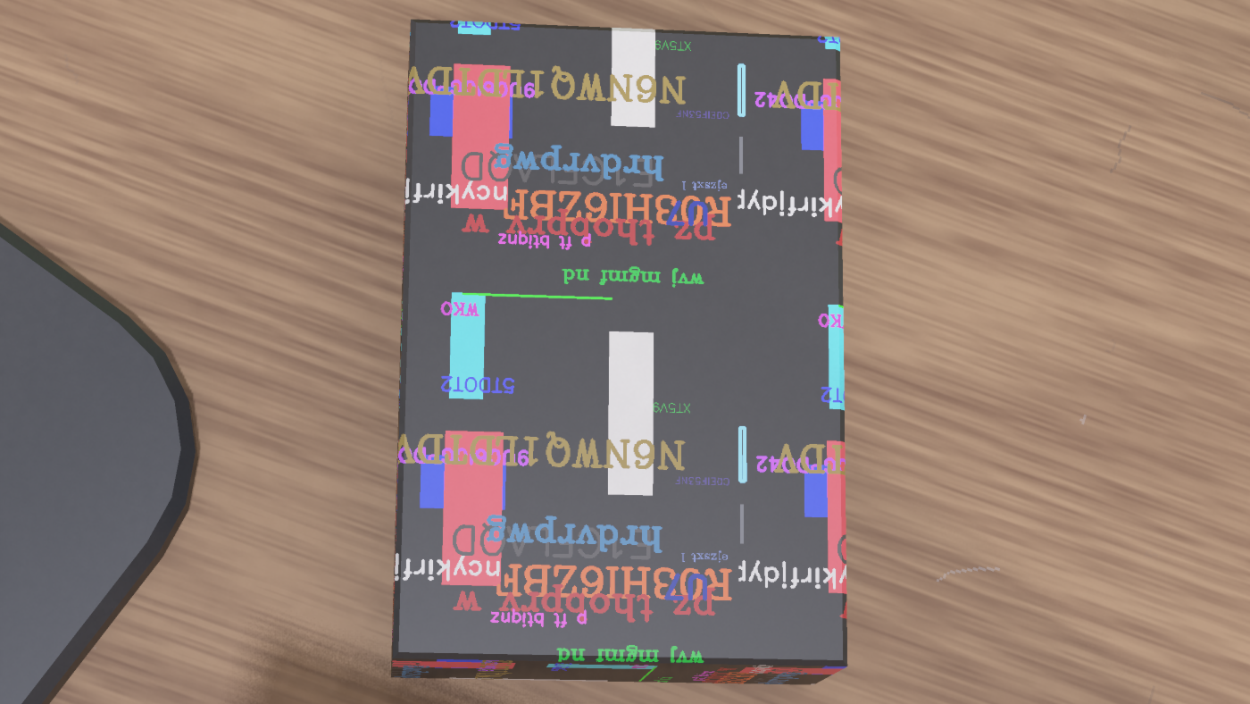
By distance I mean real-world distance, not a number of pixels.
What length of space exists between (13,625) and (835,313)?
12.8cm

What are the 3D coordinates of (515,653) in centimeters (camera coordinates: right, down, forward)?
(-1.5, 4.2, 35.0)

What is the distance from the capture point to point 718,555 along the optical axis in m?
0.356

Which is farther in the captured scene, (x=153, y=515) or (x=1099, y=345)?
(x=1099, y=345)

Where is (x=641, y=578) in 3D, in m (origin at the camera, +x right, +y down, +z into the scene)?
(0.002, 0.032, 0.354)

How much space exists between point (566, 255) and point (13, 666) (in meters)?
0.099

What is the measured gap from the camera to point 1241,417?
40.0 cm

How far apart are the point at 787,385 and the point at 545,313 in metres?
0.036

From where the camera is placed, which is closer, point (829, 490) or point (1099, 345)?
point (829, 490)

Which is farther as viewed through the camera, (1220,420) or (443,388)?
(1220,420)

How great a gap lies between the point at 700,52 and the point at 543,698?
10.0cm

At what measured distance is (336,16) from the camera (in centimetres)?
39.9

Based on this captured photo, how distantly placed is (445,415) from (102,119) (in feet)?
0.263

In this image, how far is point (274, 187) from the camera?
392mm

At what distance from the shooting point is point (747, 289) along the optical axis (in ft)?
1.199

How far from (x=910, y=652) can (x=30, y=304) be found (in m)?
0.143

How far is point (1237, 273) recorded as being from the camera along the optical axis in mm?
405

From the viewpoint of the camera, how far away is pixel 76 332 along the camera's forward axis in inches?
14.72

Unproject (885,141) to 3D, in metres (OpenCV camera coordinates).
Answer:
(0.042, -0.034, 0.404)

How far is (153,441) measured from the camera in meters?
0.371

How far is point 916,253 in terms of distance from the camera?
40.0 cm
